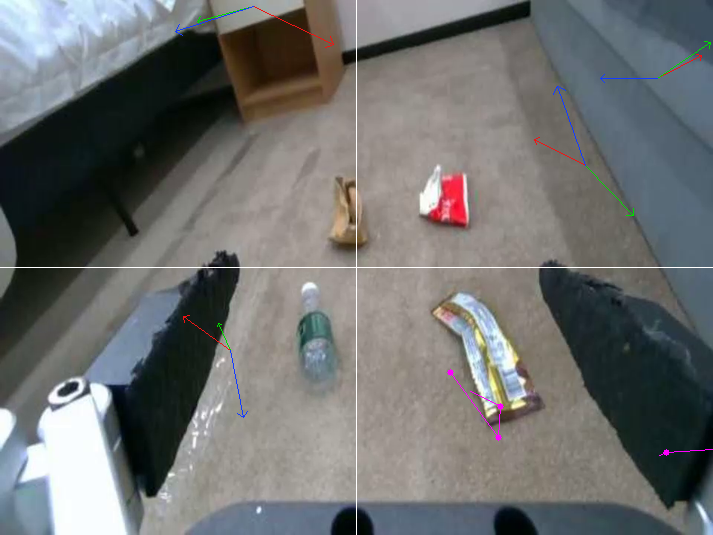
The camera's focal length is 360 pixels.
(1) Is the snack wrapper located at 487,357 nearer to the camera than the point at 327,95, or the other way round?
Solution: snack wrapper located at 487,357
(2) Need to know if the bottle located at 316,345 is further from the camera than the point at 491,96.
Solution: Nope
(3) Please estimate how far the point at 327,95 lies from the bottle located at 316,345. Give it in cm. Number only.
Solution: 112.0
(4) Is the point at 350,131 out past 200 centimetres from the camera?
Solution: Nope
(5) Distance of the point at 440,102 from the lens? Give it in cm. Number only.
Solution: 118.8
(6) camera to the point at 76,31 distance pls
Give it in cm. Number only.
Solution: 92.4
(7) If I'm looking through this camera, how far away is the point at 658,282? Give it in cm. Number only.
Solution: 54.7
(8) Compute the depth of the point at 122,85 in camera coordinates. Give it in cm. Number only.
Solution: 109.3
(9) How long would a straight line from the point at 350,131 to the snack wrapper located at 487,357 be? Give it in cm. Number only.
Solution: 86.4
